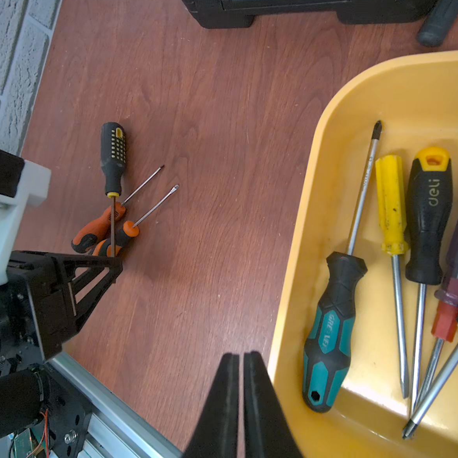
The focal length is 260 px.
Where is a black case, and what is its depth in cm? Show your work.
Position in the image: (220, 7)
Endpoints: (187, 8), (431, 8)
Size in pixels = 431 - 187 = 244 px
Real size ≈ 23.4 cm
Distance from the camera = focal length * real size / size in pixels = 260 * 23.4 / 244 = 24.9 cm
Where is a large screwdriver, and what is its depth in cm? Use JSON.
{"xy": [327, 359], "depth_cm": 18.0}
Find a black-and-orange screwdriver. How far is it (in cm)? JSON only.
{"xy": [128, 232], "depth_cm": 30.7}
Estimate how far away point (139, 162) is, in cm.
33.0
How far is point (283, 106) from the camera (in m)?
0.258
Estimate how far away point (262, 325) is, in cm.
23.9
